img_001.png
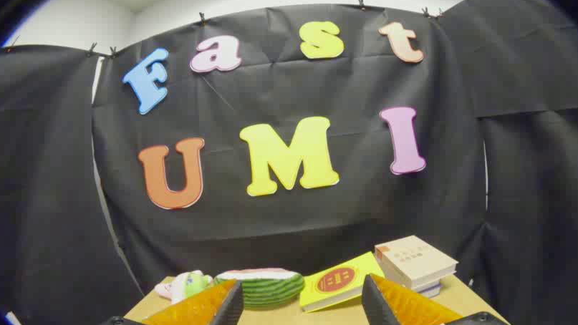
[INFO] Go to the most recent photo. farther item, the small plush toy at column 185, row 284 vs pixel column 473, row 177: pixel column 473, row 177
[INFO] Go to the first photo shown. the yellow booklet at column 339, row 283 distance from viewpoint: 0.58 metres
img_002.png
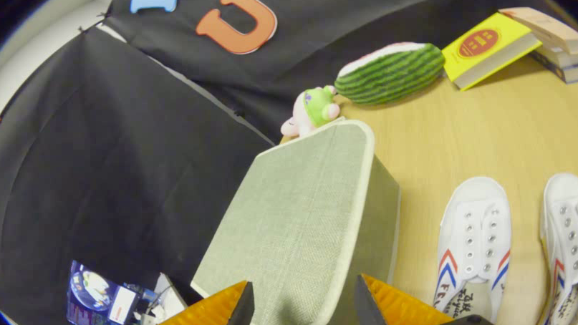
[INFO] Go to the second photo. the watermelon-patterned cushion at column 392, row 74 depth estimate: 0.43 metres
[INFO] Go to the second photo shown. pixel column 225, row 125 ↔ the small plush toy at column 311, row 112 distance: 0.58 metres
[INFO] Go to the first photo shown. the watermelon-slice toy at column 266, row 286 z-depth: 0.56 metres
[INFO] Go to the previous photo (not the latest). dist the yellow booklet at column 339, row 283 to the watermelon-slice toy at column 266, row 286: 0.22 metres
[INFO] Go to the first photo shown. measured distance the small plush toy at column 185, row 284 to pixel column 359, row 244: 0.67 metres
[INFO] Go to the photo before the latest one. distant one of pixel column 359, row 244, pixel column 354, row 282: pixel column 359, row 244
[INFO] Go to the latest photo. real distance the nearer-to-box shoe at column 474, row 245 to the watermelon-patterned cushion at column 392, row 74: 0.41 metres
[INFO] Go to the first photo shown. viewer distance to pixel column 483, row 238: 0.83 metres
